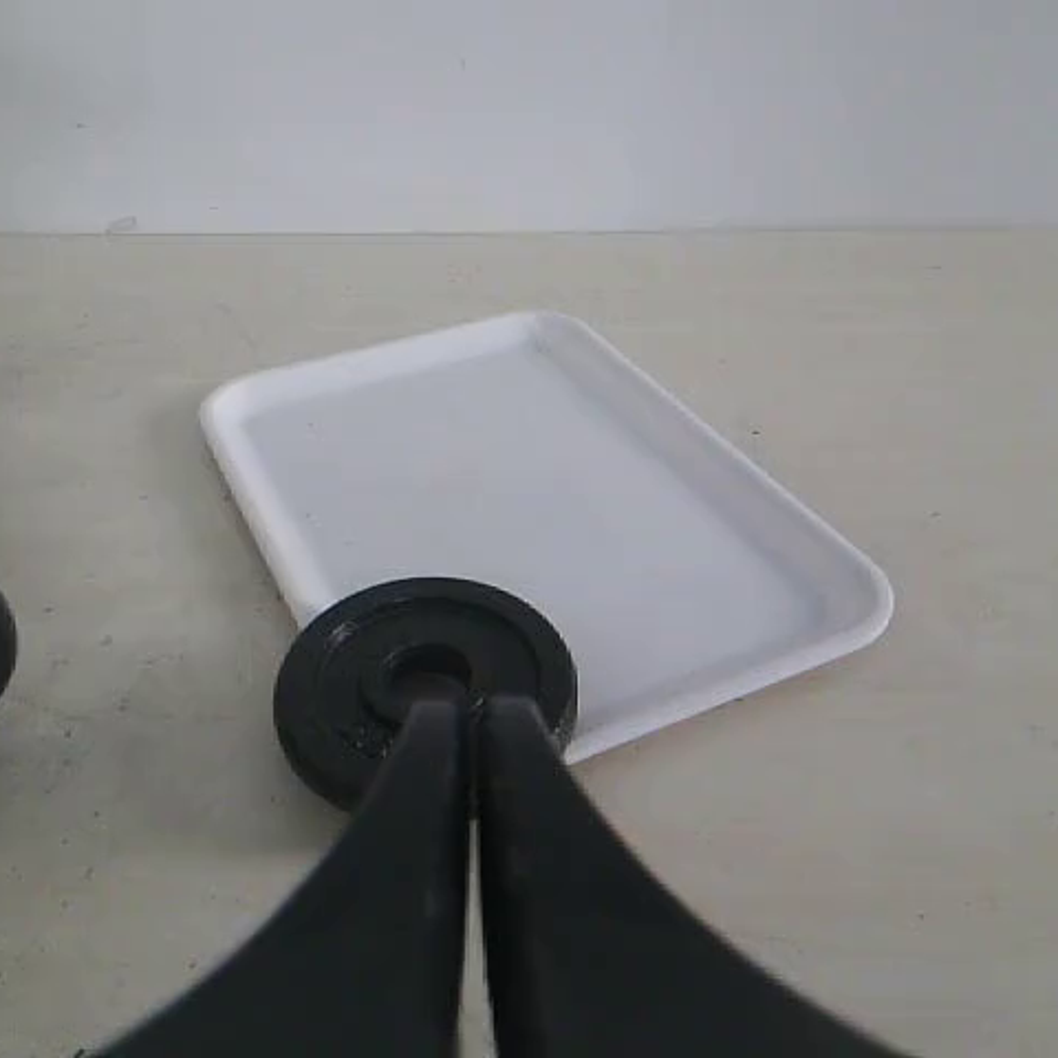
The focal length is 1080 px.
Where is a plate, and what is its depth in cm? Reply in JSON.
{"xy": [355, 686], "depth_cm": 33.4}
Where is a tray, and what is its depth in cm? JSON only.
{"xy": [527, 472], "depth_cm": 46.6}
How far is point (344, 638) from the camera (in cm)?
35.0
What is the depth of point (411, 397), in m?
0.515
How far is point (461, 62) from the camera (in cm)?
61.8
